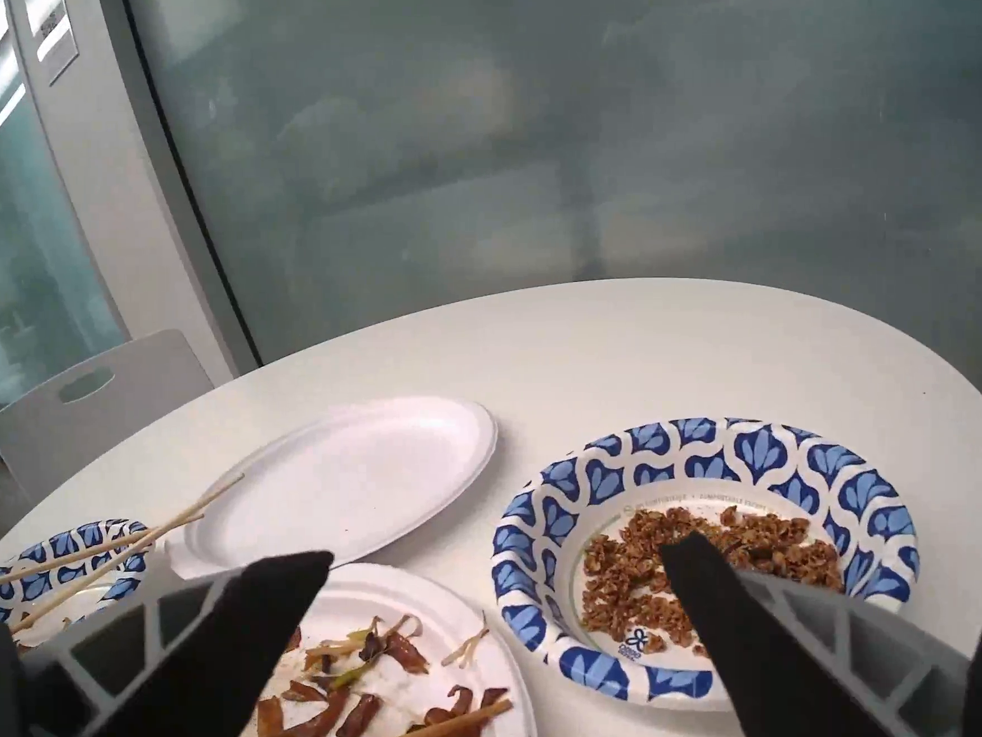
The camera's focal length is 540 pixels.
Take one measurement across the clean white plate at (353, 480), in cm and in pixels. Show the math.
Real size ≈ 25.2 cm
Edge pixels: (176, 572), (487, 411)
Size in pixels = √((487 − 176)² + (572 − 411)²) = 350 px
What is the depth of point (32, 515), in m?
0.542
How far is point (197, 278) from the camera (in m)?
1.246
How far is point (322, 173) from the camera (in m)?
1.011
